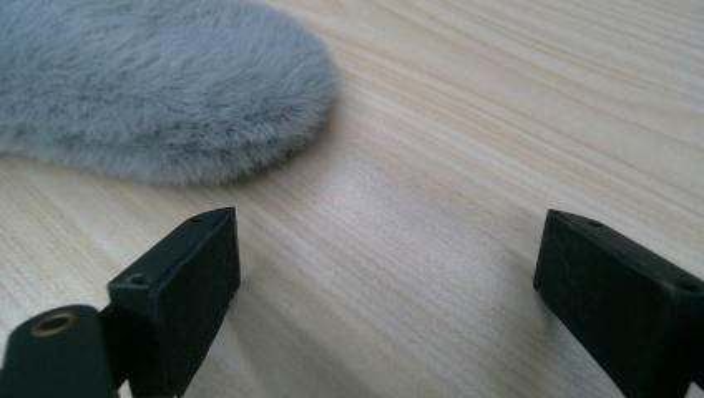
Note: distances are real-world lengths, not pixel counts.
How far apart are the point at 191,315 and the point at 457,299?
69 mm

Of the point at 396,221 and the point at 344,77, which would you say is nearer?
the point at 396,221

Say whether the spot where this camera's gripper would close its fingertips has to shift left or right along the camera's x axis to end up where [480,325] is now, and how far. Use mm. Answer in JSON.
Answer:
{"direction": "right", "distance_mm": 26}

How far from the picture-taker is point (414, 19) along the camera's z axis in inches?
6.22

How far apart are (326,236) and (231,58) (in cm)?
6.4

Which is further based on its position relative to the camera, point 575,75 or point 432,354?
point 575,75

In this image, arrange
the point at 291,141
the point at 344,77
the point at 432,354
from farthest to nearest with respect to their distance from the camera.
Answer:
the point at 344,77
the point at 291,141
the point at 432,354

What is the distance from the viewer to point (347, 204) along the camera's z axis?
0.378ft

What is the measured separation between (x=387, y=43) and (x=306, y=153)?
0.208 feet

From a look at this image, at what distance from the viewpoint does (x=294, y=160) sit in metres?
0.12

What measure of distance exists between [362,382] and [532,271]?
0.06 m

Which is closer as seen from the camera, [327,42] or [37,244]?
[37,244]

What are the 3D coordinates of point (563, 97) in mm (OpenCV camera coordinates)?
(81, -39, 136)

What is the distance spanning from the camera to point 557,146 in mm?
125

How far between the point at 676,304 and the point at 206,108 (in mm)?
112

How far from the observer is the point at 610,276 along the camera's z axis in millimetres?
64

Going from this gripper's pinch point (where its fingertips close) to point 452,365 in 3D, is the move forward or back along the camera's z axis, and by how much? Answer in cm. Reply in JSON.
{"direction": "back", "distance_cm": 1.9}

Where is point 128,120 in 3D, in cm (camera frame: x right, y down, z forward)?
(-6.5, -2.3, 10.4)

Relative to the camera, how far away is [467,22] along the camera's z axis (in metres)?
0.16

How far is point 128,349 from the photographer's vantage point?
0.06 metres

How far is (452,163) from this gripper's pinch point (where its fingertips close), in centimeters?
3.3

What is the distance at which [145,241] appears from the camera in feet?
0.36

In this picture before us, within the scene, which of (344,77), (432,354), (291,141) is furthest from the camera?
(344,77)

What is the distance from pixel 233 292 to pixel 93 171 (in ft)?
0.23

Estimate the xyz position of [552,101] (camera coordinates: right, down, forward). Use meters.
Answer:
(0.075, -0.036, 0.135)

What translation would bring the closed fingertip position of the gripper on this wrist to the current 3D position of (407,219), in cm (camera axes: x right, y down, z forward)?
(0.9, 0.0, 0.0)

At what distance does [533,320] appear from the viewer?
98 millimetres
